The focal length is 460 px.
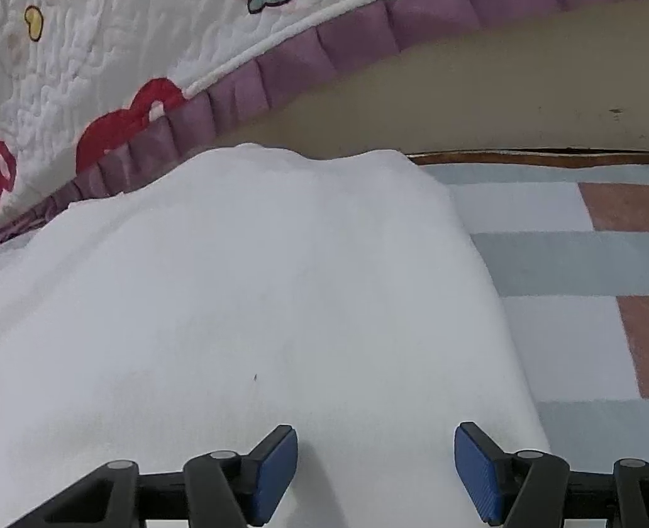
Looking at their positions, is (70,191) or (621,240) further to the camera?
(70,191)

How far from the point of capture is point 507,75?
33.2cm

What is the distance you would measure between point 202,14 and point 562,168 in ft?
1.087

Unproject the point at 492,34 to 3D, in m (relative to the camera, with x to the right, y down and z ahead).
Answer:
(0.121, -0.178, 0.310)

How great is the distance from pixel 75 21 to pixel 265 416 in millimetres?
440

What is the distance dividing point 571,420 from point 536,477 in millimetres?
129

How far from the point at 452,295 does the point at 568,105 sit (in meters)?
0.244

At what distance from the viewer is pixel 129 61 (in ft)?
1.317

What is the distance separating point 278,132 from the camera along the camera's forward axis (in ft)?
1.369

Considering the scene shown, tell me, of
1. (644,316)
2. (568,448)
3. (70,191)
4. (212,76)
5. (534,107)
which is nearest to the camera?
(568,448)

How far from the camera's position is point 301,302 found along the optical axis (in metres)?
0.215

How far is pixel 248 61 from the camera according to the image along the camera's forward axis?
377 mm

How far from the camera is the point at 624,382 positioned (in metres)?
0.186

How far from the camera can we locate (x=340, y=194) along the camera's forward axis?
10.73 inches

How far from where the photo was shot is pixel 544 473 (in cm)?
7.8

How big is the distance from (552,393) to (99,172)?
508mm

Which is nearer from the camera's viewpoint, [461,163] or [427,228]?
[427,228]

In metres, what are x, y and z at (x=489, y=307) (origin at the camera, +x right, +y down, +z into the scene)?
(0.070, 0.018, 0.191)

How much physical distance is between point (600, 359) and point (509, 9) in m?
0.244

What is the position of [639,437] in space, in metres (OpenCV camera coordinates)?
(0.138, 0.073, 0.162)

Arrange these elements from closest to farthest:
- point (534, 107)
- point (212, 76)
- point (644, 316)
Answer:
point (644, 316) → point (534, 107) → point (212, 76)

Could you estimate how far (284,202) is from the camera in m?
0.273

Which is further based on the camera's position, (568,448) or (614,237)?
(614,237)
